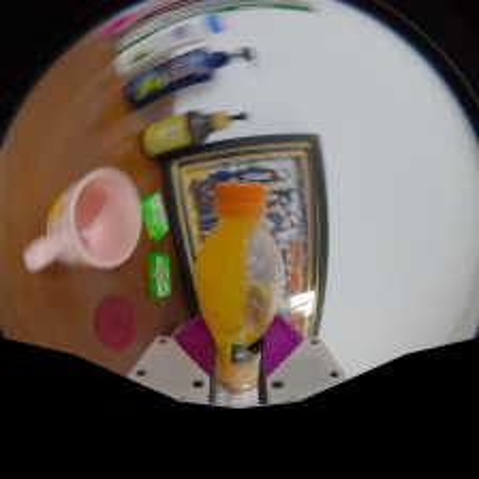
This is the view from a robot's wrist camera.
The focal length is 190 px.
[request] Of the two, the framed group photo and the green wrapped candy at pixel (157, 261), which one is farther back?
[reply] framed group photo
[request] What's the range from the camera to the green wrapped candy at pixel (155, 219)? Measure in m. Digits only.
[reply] 0.321
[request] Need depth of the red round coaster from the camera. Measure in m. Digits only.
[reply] 0.214
